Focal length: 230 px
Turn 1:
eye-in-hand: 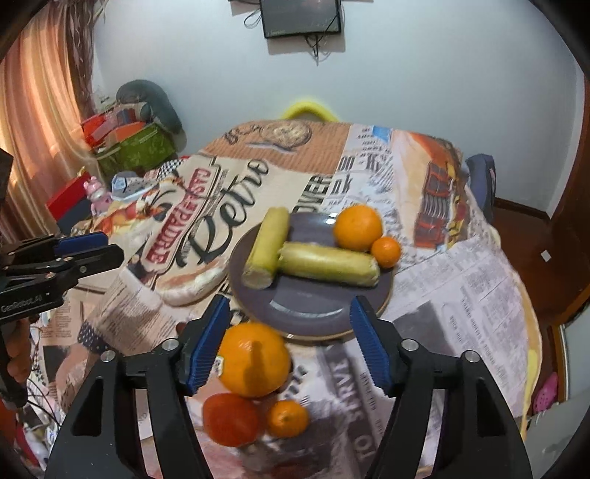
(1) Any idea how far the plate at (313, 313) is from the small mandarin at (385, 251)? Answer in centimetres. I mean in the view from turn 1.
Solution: 10.4 cm
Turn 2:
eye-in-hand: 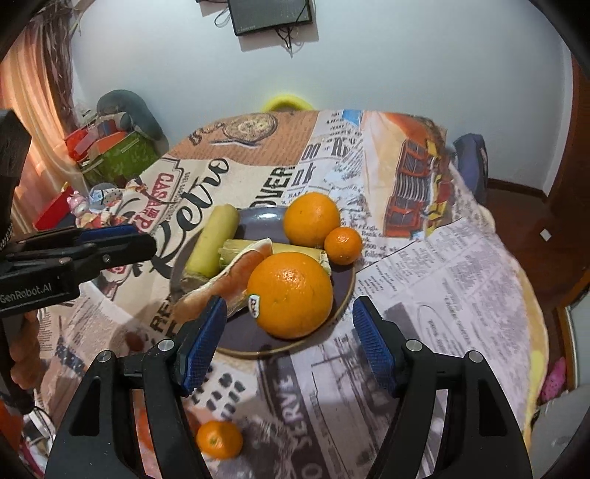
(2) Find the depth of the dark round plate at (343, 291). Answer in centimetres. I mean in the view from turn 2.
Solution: 19.8 cm
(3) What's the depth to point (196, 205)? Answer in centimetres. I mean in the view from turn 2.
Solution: 35.2 cm
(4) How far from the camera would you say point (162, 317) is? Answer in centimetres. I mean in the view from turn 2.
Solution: 21.4 cm
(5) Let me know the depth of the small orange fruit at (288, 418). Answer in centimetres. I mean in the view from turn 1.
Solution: 13.8 cm
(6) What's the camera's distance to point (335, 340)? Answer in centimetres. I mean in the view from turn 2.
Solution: 18.3 cm
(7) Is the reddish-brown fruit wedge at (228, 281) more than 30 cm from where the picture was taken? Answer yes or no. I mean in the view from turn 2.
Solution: no
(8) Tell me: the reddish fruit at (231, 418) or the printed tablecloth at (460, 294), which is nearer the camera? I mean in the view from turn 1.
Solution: the reddish fruit
